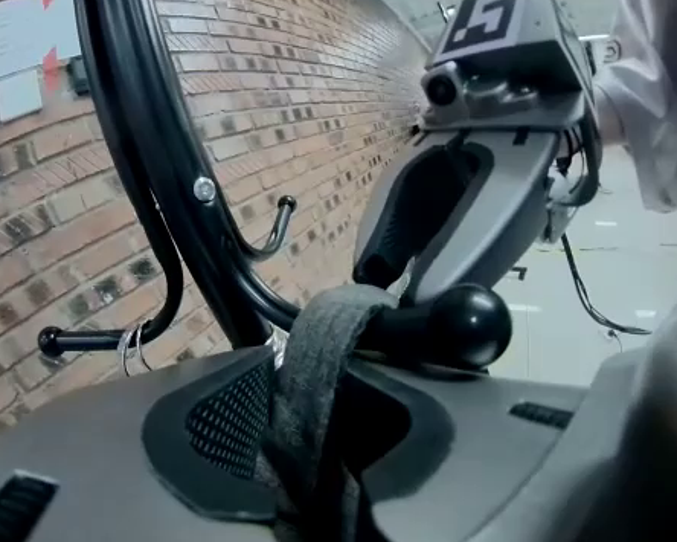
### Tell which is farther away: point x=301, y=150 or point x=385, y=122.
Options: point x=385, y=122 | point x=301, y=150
point x=385, y=122

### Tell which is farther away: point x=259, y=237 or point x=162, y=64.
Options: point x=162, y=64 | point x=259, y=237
point x=259, y=237

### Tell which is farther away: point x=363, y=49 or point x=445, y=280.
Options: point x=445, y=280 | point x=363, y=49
point x=363, y=49

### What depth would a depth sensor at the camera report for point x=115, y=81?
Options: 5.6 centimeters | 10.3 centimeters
5.6 centimeters

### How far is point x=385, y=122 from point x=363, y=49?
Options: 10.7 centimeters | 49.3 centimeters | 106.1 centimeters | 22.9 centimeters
49.3 centimeters

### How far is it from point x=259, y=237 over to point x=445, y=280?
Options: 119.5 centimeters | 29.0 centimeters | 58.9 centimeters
58.9 centimeters

